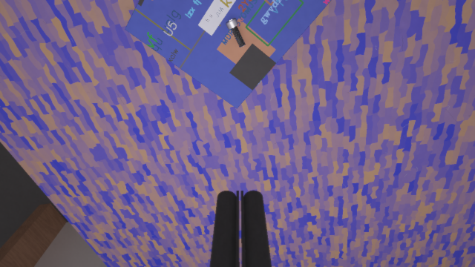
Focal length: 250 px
Q1. How far is the point at (467, 98) laterally from where the fingertips are (inches)? Tell me briefly.
A1. Looks like 12.8 in right.

Q2. does the gripper's pointing line pass within 0.51 in of the box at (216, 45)
True or false?
A2. false

Q3. Tell me the gap between the fingertips and the bolt. (in inches) Tell me briefly.
A3. 9.1 in in a straight line.

Q4. Work out where to send the fingers, relative to themselves, to reach the point at (432, 30). (in inches) Reply in plain English.
A4. 9.5 in right, 1.3 in up and 10.8 in forward from the fingertips.

Q5. Find the gripper-frame vertical offset from the pointing axis to the point at (454, 11). (in inches) Tell me briefly.
A5. Go 2.1 in up.

Q6. Is the point at (454, 11) located on the left relative to the gripper in this image? True or false?
A6. false

Q7. Suppose you drive the end effector forward by 21 in. Would you still come up short of the box? True or false?
A7. false

